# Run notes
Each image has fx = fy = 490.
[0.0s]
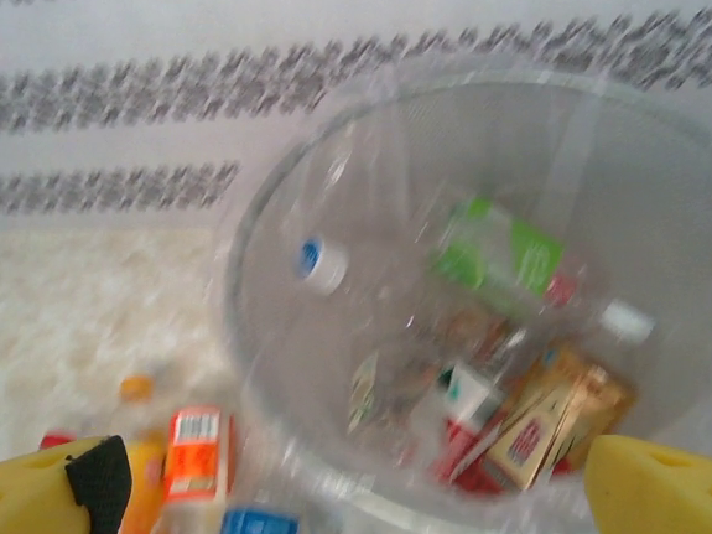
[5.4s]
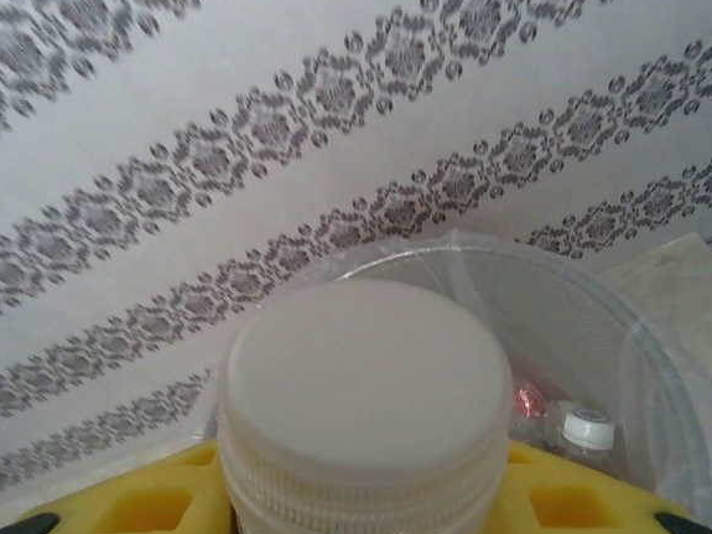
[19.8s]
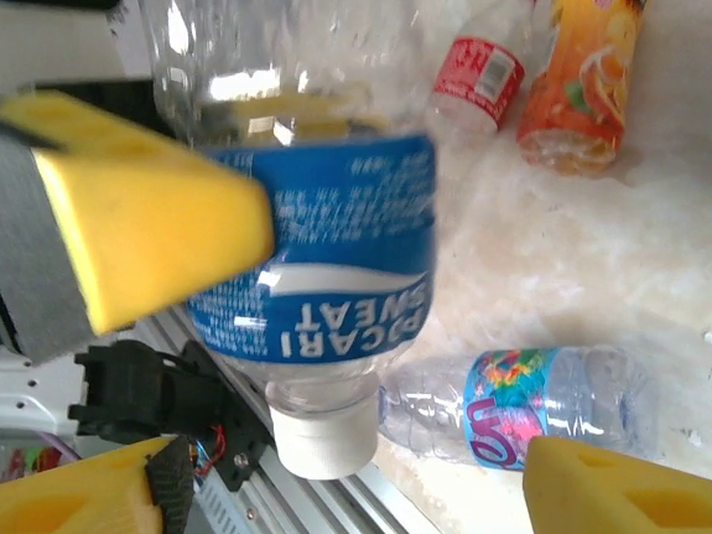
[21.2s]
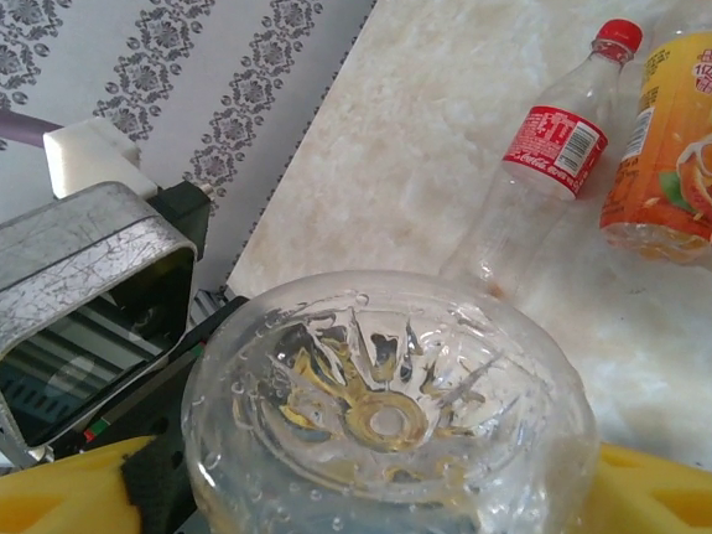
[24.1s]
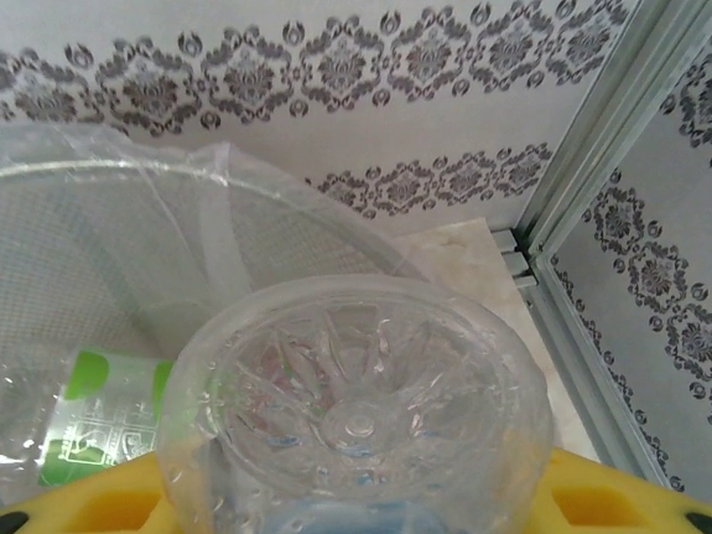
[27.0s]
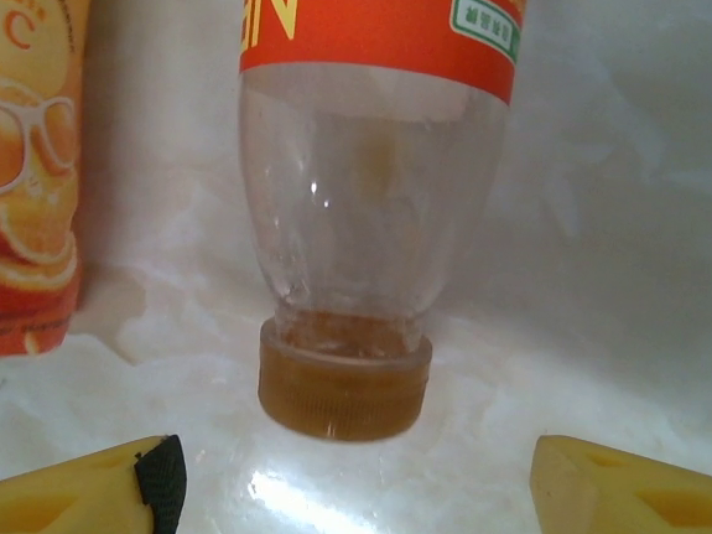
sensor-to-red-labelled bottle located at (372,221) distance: 93mm
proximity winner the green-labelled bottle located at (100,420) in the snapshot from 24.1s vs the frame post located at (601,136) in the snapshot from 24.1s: the green-labelled bottle
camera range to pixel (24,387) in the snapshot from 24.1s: 194mm
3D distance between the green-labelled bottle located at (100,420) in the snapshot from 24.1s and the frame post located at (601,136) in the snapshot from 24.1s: 402mm
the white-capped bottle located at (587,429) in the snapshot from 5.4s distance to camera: 313mm
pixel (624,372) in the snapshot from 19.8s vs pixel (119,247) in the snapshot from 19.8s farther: pixel (624,372) in the snapshot from 19.8s
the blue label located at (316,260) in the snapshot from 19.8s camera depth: 96mm
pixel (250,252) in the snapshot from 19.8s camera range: 92mm
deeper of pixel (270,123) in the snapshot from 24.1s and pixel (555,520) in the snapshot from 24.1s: pixel (270,123) in the snapshot from 24.1s
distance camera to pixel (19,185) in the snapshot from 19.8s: 85mm
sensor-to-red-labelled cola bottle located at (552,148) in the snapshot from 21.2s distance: 340mm
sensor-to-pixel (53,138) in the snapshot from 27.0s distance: 115mm
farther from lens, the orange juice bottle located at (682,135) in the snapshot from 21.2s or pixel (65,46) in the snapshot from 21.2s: pixel (65,46) in the snapshot from 21.2s
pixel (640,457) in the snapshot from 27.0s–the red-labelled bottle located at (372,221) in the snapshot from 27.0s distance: 61mm
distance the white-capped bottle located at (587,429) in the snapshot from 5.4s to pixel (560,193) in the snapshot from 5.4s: 249mm
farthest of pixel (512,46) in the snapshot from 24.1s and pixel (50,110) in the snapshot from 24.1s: pixel (512,46) in the snapshot from 24.1s
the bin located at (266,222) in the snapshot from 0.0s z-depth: 267mm
